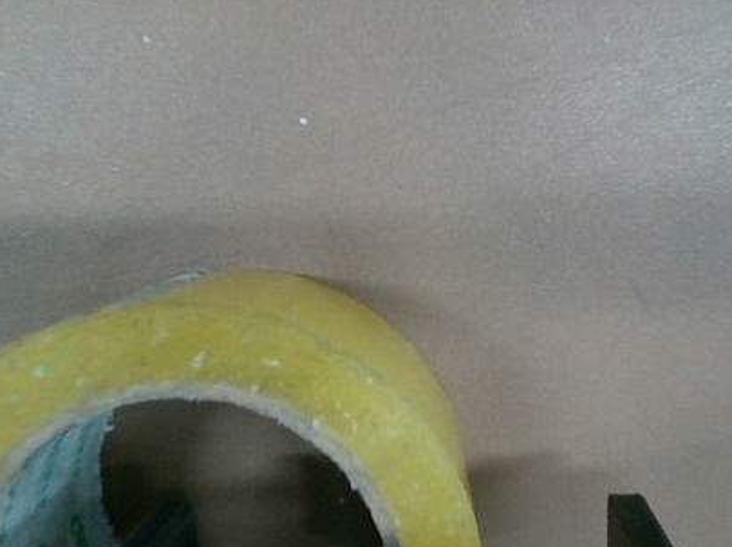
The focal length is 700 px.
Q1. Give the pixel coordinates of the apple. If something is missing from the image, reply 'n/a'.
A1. n/a

